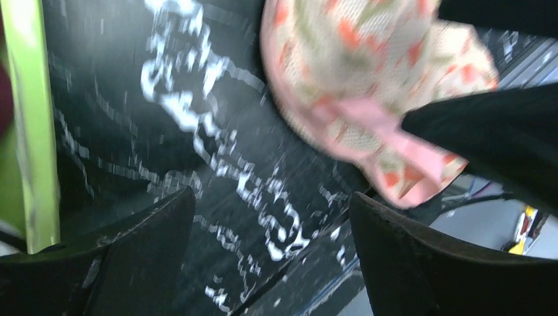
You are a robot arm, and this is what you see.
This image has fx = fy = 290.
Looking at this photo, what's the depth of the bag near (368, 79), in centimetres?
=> 19.9 centimetres.
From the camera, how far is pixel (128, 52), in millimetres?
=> 164 millimetres.
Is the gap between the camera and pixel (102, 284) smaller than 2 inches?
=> No.
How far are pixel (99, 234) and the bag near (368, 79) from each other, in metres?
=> 0.183 metres.
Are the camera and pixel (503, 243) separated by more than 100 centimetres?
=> No.
